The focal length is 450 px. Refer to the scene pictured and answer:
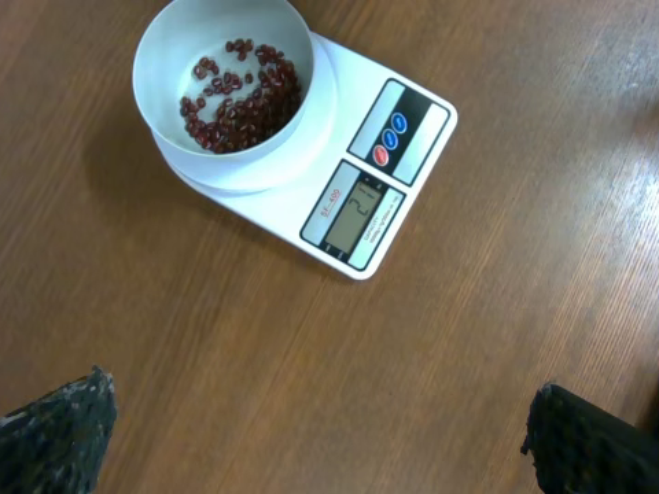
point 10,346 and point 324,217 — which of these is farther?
point 10,346

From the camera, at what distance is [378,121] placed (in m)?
0.34

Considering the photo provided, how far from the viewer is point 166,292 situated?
1.166ft

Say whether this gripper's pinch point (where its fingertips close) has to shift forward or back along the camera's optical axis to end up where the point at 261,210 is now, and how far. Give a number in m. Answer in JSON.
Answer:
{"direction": "forward", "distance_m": 0.238}

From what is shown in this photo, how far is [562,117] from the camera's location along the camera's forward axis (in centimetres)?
35.0

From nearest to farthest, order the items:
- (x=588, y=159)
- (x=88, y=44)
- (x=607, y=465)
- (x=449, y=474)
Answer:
(x=607, y=465), (x=449, y=474), (x=588, y=159), (x=88, y=44)

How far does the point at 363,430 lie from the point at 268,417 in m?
0.07

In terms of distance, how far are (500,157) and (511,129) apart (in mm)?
24

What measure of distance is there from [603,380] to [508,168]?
172mm

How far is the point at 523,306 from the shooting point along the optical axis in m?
0.33

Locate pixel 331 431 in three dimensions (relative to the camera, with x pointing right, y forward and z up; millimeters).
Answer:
(2, 331, -137)

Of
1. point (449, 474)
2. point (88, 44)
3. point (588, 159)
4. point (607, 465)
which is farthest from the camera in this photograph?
point (88, 44)

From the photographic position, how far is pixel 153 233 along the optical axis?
36.3 centimetres

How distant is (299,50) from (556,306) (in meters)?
0.26

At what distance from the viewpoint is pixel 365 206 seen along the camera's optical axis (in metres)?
0.33

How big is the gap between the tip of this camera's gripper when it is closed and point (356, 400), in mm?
251

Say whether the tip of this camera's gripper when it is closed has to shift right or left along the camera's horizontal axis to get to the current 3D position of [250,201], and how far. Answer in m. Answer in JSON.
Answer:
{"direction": "left", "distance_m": 0.058}

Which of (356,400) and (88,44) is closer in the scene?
(356,400)

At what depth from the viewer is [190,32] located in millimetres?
315

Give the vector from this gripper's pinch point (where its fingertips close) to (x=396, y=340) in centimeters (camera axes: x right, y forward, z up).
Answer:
(5.1, 24.1, -3.7)

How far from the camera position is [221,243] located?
14.07 inches

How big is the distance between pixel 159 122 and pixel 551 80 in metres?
0.30

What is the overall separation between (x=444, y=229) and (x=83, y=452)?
0.30m

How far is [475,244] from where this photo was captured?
342mm

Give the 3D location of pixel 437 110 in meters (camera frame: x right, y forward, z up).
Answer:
(0.083, 0.341, 0.105)

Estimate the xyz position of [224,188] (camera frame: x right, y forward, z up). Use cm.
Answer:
(-7.6, 32.3, 4.2)
